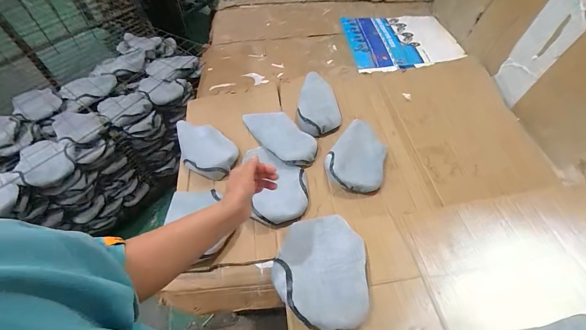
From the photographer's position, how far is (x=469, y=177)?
0.826 meters

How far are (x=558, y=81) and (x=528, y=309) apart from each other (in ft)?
2.461

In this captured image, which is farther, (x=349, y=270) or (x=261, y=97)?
(x=261, y=97)

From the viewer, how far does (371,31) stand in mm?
1322

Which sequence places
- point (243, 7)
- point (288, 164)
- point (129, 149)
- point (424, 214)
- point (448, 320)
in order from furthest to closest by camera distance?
point (243, 7)
point (129, 149)
point (288, 164)
point (424, 214)
point (448, 320)

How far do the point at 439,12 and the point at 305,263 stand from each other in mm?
1426

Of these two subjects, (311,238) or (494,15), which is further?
(494,15)

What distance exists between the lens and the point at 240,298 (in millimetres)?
700

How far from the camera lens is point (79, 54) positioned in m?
1.447

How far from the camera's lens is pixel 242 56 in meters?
1.287

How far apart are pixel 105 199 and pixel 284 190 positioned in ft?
3.366

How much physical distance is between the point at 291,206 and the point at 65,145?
102.4 centimetres

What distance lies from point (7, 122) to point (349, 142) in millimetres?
1453

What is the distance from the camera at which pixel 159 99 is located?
1.302 metres

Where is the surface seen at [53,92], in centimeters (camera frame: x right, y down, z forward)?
(-115.6, -35.2, 133.3)

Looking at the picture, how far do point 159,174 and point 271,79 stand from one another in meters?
0.828

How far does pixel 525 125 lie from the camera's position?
3.135ft

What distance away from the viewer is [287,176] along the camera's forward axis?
2.650ft

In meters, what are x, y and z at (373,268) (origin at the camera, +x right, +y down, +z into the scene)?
(0.171, 0.221, 0.589)

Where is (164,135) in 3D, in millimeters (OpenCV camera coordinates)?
(-653, -148, 1402)

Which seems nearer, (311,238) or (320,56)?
(311,238)

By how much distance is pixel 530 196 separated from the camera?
2.146ft

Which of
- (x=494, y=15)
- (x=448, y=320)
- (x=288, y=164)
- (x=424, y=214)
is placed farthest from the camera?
(x=494, y=15)
